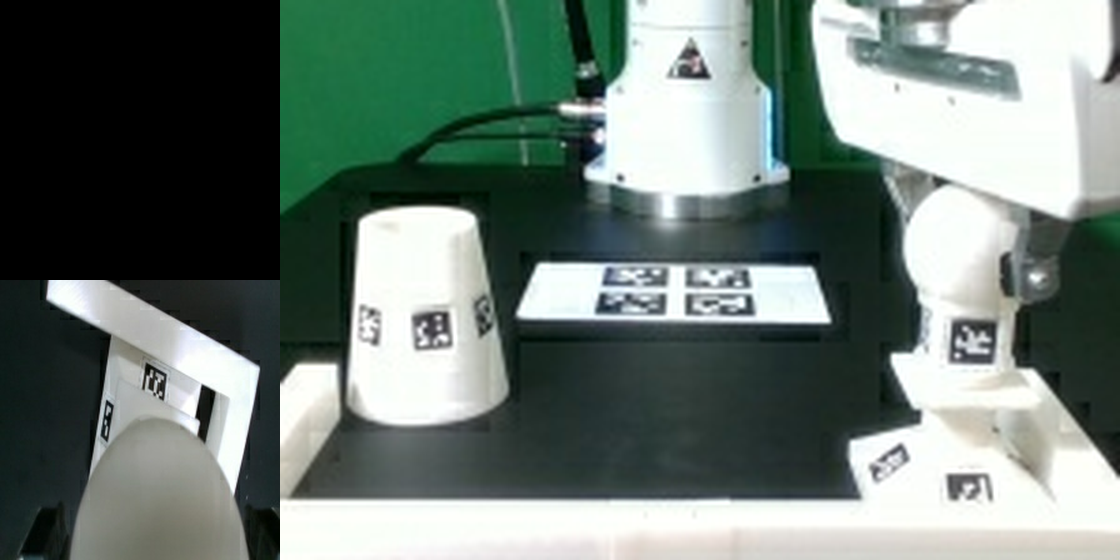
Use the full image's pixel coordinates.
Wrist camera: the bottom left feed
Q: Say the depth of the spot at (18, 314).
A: 180 millimeters
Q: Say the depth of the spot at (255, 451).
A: 198 millimeters
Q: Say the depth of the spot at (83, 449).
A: 193 millimeters
